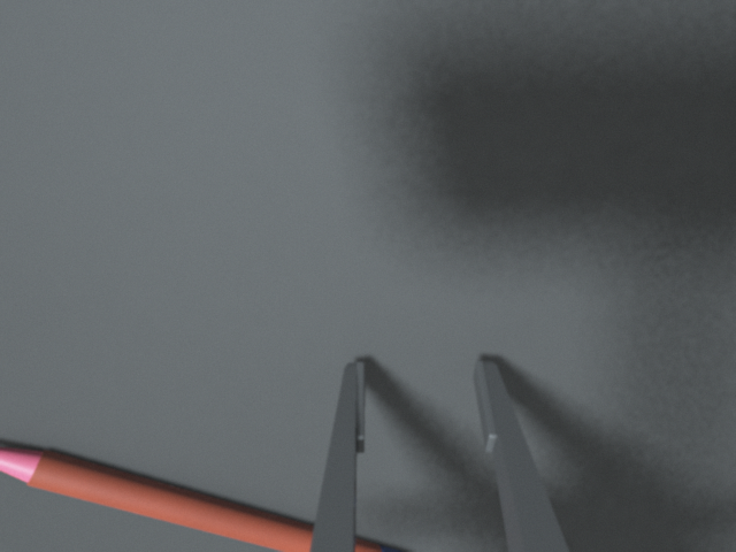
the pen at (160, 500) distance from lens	6.2 inches
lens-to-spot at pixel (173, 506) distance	6.3 inches
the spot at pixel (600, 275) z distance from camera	4.4 inches
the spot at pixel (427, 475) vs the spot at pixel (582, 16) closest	The spot at pixel (582, 16)
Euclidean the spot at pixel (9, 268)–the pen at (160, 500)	3.2 inches
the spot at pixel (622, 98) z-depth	3.5 inches
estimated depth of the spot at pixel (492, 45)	3.3 inches
